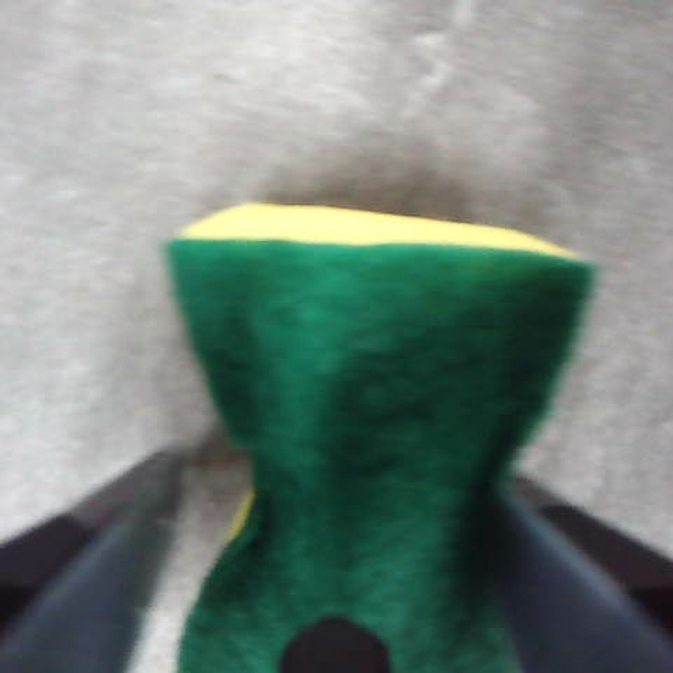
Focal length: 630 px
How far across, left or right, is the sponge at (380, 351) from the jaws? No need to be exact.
Right: 1cm
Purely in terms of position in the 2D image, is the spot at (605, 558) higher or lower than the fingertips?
Lower
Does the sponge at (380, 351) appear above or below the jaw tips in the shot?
Above
